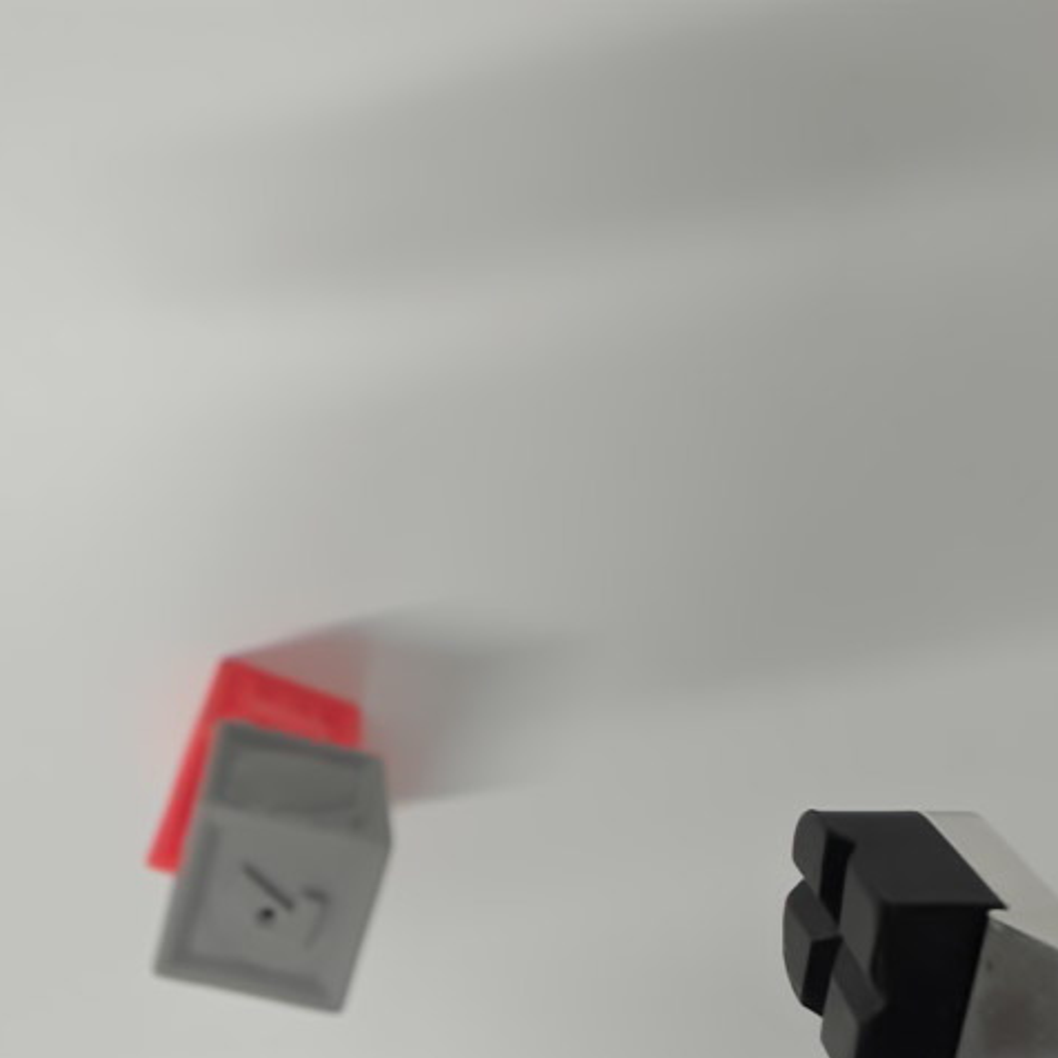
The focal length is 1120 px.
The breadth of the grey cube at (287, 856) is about 5.2 centimetres.
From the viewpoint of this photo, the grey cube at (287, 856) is 30.1 centimetres away.
